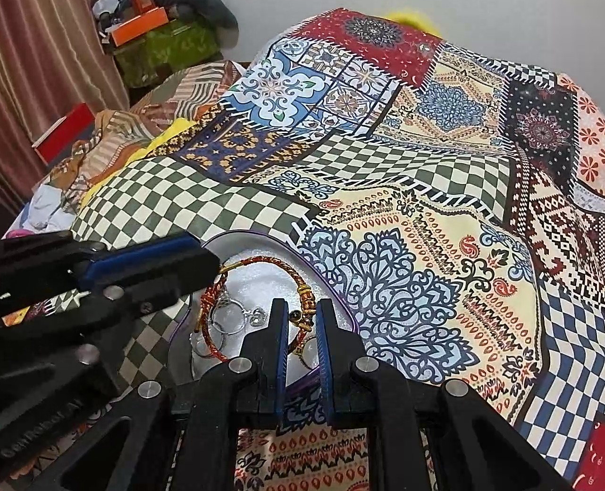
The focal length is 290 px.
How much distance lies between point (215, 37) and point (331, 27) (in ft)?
4.212

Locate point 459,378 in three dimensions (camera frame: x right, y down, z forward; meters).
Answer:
(0.078, 0.066, 0.118)

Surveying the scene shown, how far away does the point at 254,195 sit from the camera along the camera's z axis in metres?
0.215

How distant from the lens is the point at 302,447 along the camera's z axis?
4.44 inches

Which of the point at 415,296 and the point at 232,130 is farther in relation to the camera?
the point at 232,130

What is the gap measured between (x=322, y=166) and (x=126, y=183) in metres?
0.189

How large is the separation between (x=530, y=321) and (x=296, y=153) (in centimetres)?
25.9

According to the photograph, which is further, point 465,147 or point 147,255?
point 465,147

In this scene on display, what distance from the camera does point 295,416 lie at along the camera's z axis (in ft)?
0.433

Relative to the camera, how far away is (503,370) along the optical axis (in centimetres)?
11.1

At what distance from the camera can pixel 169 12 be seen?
0.945m

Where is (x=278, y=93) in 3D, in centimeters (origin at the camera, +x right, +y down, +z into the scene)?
(-3.2, -20.7, 35.8)

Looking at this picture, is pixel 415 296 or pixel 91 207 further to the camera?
pixel 91 207

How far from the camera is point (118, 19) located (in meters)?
0.936

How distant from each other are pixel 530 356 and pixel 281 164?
0.252 meters

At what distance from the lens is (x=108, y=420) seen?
4.9 cm

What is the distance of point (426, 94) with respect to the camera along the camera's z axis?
1.234ft
